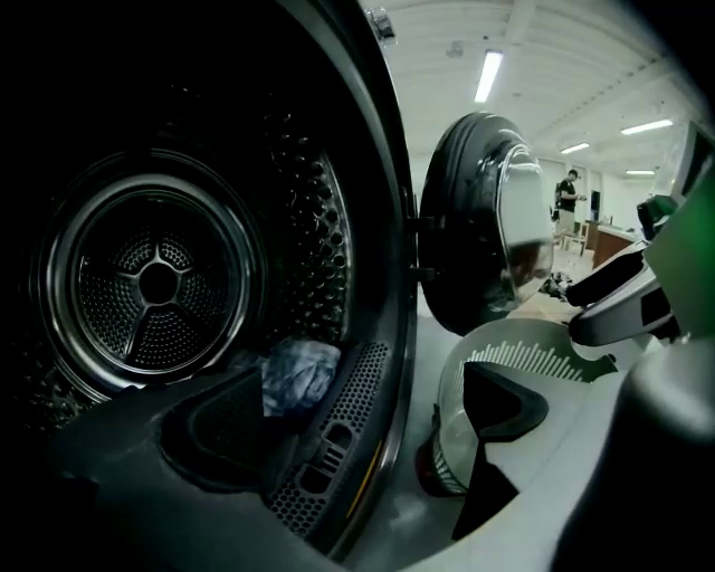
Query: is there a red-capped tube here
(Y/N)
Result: N
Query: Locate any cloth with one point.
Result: (296,372)
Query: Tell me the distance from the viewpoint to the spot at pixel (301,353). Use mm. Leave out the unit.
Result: 240
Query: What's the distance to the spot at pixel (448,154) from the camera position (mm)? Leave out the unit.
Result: 169
